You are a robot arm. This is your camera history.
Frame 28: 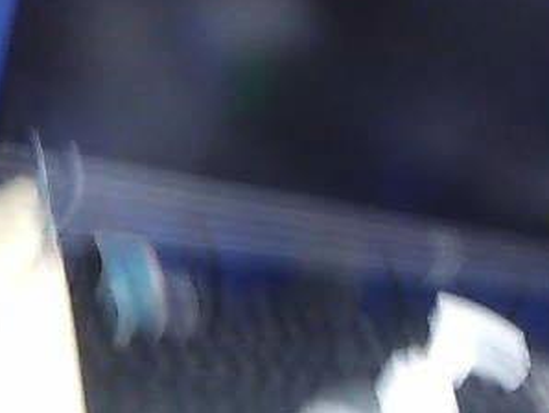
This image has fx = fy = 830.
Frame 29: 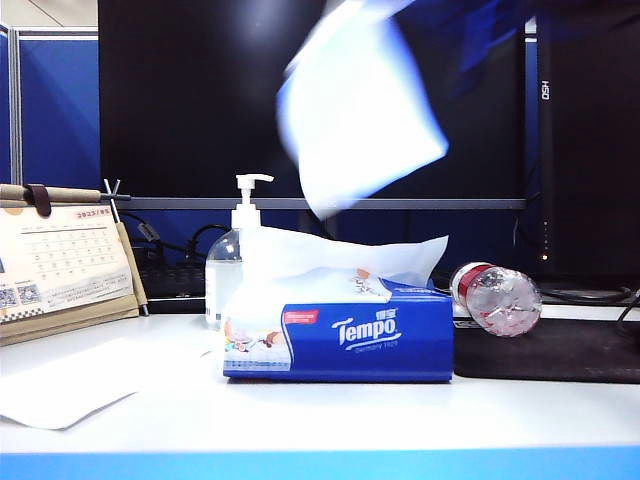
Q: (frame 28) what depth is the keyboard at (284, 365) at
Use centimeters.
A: 53.3
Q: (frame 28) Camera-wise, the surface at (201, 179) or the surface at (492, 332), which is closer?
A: surface at (492, 332)
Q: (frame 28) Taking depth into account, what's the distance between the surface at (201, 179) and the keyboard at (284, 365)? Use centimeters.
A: 14.0
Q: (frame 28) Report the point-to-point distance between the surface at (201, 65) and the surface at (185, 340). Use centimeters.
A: 17.5
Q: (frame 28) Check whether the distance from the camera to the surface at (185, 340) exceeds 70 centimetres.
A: no
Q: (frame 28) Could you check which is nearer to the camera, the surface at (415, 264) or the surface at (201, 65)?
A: surface at (201, 65)
